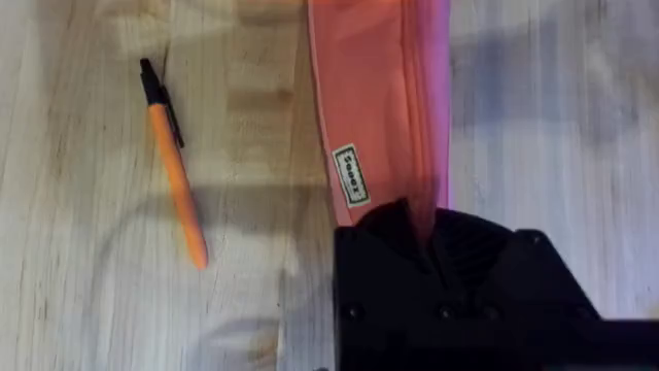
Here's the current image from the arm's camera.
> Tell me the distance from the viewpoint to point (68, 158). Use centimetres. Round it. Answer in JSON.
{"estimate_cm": 25}
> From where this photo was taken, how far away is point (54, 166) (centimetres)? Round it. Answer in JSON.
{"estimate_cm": 25}
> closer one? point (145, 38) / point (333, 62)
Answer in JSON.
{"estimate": "point (333, 62)"}
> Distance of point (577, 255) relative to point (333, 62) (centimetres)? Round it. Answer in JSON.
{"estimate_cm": 23}
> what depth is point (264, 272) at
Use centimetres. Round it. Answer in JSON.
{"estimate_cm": 25}
